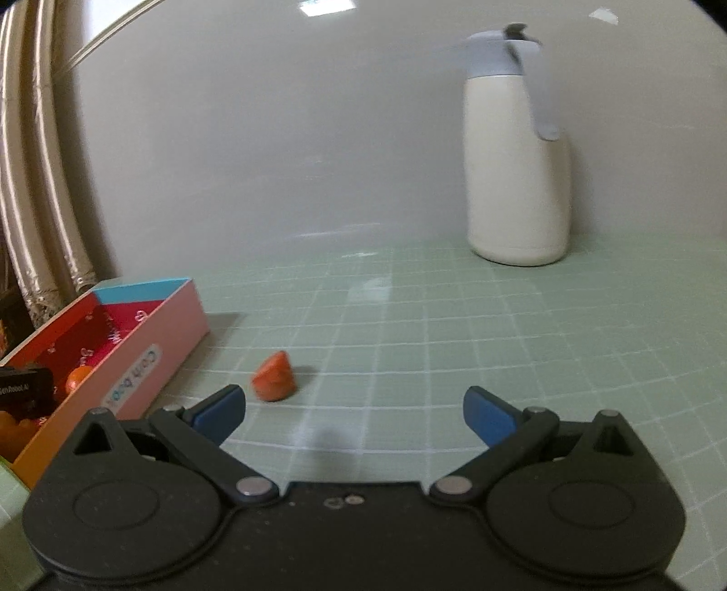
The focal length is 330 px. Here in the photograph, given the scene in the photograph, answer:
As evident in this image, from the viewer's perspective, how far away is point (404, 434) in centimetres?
18.0

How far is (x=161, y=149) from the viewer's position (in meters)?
0.491

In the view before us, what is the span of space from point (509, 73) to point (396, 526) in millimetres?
373

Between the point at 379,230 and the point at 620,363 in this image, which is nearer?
the point at 620,363

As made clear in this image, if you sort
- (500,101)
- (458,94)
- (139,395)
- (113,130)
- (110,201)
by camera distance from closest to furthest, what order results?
(139,395)
(500,101)
(458,94)
(113,130)
(110,201)

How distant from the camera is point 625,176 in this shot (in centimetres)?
36.6

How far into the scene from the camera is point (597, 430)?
6.9cm

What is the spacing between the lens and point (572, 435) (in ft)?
0.244

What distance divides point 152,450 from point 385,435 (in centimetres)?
13.3

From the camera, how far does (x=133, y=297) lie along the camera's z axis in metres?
0.319

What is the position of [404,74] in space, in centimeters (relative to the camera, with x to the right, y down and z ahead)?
(6.8, -32.1, 38.0)

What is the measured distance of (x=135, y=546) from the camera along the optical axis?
0.035 meters

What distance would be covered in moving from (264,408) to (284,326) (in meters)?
0.107

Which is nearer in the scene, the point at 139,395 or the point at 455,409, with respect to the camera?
the point at 455,409

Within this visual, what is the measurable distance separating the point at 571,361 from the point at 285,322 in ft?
0.817

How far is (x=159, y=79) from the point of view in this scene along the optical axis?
16.76 inches

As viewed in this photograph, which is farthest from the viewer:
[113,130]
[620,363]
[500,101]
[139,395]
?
[113,130]

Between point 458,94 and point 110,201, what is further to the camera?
point 110,201

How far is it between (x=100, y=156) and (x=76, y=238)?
0.621ft

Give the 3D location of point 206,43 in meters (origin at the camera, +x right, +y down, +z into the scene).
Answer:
(-0.243, -0.437, 0.388)

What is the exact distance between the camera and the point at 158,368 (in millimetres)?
239

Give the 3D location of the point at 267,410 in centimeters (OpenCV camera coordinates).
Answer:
(-5.8, 6.8, 21.3)

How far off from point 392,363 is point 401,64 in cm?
40.0
